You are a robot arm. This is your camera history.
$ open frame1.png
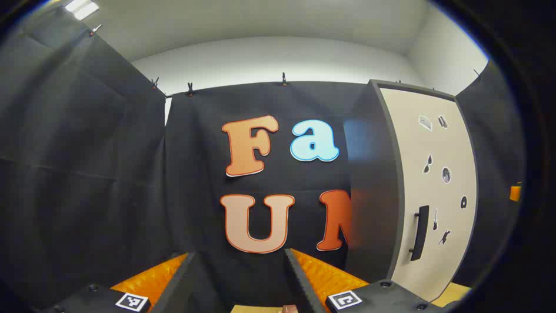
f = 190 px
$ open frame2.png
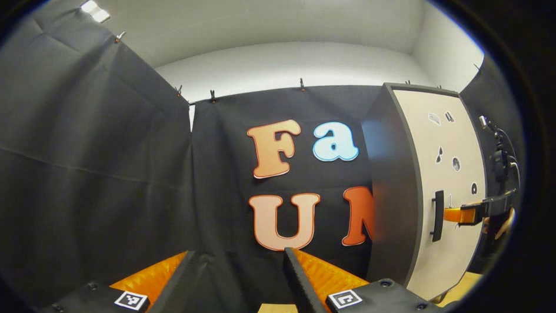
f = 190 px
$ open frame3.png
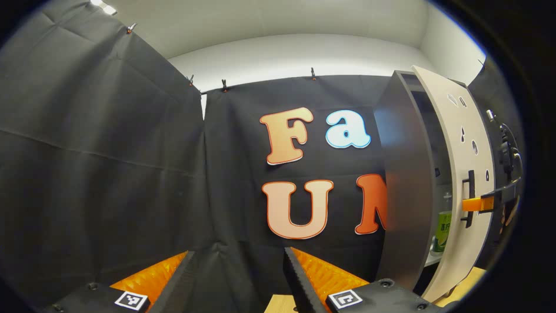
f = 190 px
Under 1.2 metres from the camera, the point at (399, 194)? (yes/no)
yes
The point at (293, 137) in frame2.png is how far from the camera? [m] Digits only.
0.981
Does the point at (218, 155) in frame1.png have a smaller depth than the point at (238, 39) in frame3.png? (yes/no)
yes
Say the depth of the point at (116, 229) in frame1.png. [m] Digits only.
0.429
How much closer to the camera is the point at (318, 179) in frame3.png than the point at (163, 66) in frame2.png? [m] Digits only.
1.077
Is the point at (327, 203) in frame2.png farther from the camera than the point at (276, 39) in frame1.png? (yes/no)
no
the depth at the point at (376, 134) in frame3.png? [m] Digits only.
0.888
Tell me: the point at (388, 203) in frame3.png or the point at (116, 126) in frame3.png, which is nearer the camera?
point at (116, 126) in frame3.png
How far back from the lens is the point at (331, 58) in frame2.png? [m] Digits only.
1.865
